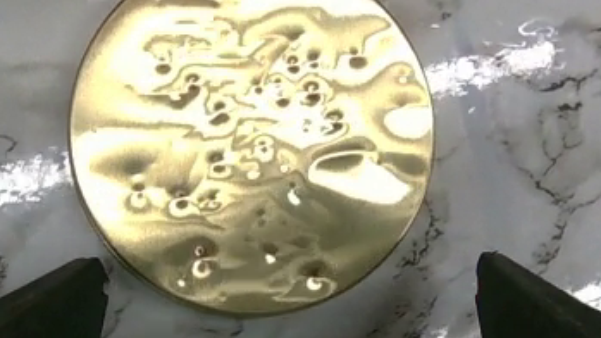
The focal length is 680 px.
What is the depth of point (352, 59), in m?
0.156
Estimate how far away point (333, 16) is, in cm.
15.6
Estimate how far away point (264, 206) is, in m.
0.151
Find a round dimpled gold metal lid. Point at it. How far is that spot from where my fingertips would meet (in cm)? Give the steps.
Where the fingertips would meet: pixel (285, 273), depth ≈ 14.9 cm
Round dimpled gold metal lid: pixel (250, 123), depth ≈ 15.1 cm
Ahead = object depth − fingertip depth = 15.1 − 14.9 = 0.2 cm
Right of the fingertips ≈ -0.8 cm
Down from the fingertips ≈ -3.3 cm
Total distance = √(ahead² + right² + down²) = √(0.2² + (-0.8)² + (-3.3)²) = 3.4 cm
